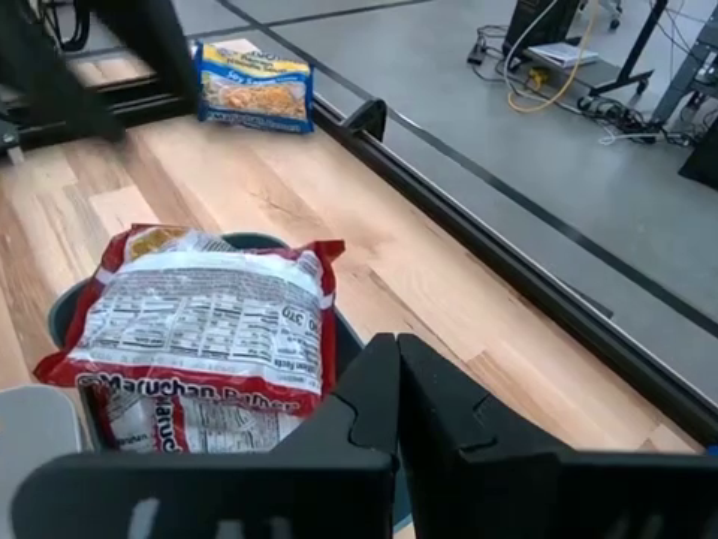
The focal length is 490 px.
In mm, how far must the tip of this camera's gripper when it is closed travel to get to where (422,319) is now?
295

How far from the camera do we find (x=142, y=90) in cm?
59.1

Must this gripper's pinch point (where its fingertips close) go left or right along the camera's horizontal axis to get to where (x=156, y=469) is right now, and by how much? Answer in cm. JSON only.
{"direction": "left", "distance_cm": 2.3}

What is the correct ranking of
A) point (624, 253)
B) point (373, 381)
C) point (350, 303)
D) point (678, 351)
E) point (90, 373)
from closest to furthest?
point (373, 381) < point (90, 373) < point (350, 303) < point (678, 351) < point (624, 253)

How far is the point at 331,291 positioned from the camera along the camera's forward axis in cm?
27.0

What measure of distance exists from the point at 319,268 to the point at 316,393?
72 mm

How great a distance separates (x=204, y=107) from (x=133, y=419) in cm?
41.4

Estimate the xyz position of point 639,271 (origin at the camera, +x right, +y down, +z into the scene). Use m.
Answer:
(1.104, 0.009, 1.942)

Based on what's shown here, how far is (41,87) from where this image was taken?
15.4 cm

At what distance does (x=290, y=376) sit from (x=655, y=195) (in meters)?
2.625

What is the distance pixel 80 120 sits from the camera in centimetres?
16.1

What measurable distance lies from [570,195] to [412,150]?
0.764 m

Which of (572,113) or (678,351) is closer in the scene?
(678,351)

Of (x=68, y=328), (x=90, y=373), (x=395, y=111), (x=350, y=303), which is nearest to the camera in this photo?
(x=90, y=373)

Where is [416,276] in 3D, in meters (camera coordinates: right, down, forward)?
(0.051, 0.006, 0.436)

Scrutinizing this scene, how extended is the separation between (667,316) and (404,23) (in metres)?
2.852

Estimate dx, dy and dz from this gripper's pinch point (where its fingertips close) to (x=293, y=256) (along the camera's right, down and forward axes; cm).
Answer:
(-4.4, -2.6, 15.8)

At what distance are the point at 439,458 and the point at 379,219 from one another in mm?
423

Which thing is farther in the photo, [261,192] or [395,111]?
[395,111]

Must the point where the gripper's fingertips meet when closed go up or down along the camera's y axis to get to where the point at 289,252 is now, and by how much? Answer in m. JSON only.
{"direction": "up", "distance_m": 0.029}

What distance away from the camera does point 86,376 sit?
21.7 cm

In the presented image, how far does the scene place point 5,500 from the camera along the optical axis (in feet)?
0.861

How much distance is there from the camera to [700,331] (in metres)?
1.746

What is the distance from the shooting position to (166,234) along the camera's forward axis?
0.893ft

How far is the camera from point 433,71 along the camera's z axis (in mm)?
3079

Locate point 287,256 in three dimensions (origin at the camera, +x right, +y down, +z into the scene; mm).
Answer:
(-39, -7, 268)

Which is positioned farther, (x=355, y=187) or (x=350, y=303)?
(x=355, y=187)
